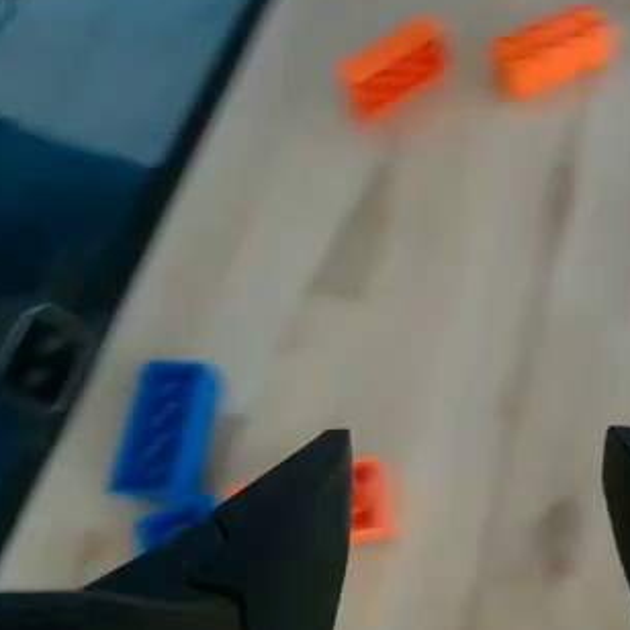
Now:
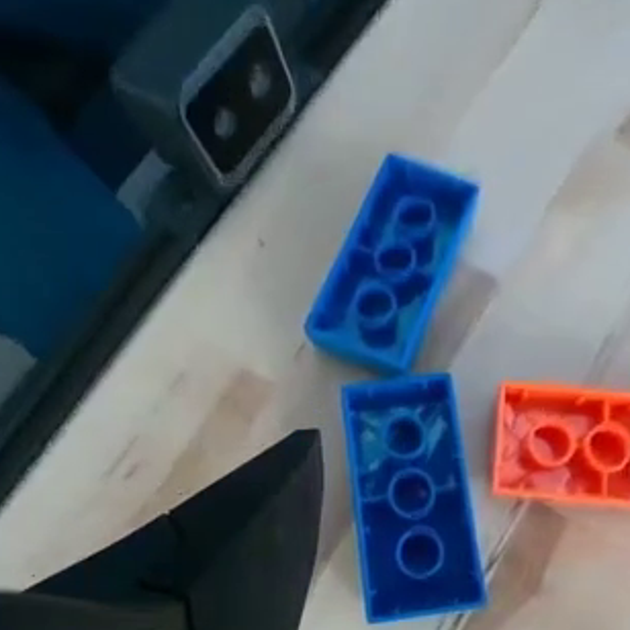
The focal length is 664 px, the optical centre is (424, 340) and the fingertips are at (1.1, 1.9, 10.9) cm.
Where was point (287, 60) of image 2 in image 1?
[80, 314]
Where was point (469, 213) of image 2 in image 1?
[200, 383]
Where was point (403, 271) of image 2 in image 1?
[167, 434]
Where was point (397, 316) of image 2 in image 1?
[167, 464]
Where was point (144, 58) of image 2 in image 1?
out of view
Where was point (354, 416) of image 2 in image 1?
[153, 537]
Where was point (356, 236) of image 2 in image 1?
[137, 420]
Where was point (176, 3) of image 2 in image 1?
out of view
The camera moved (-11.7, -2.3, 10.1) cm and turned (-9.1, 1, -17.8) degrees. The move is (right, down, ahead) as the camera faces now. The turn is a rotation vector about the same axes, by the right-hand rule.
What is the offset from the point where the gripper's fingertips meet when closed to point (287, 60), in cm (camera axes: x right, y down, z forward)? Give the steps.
Match in image 1: (80, 314)
Lens distortion: small
With the camera's turn undone = (80, 314) rotated by (9.1, -1, 17.8) degrees = (96, 96)
Shift in x = 96 - 287 = -191 px
Pixels from centre = 96 - 424 = -328 px
Depth = (focal length * move right - pixels from centre * move ahead) / shift = (664 * (-11.7) - (-328) * 10.1) / (-191) = (-7768.8 - (-3312.8)) / (-191) = -4456 / (-191) = 23.3 cm
Right of the camera = (x - centre x) * depth / focal length = (287 - 424) * 23.3 / 664 = -4.8 cm
Down from the camera = (y - centre y) * depth / focal length = (60 - 340) * 23.3 / 664 = -9.8 cm
Offset = (right, down, depth) - fingertips = (-4.8, -9.8, 23.3) - (1.1, 1.9, 10.9) = (-5.9, -11.7, 12.4) cm
Between the fingers? no
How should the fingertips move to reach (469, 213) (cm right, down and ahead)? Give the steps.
Match in image 1: (200, 383)
Lens distortion: small
With the camera's turn undone = (200, 383) rotated by (9.1, -1, 17.8) degrees = (199, 205)
Shift in x = 199 - 469 = -270 px
Pixels from centre = 199 - 424 = -225 px
Depth = (focal length * move right - pixels from centre * move ahead) / shift = (664 * (-11.7) - (-225) * 10.1) / (-270) = (-7768.8 - (-2272.5)) / (-270) = -5496.3 / (-270) = 20.4 cm
Right of the camera = (x - centre x) * depth / focal length = (469 - 424) * 20.4 / 664 = 1.4 cm
Down from the camera = (y - centre y) * depth / focal length = (213 - 340) * 20.4 / 664 = -3.9 cm
Offset = (right, down, depth) - fingertips = (1.4, -3.9, 20.4) - (1.1, 1.9, 10.9) = (0.3, -5.8, 9.5) cm
Between the fingers? no
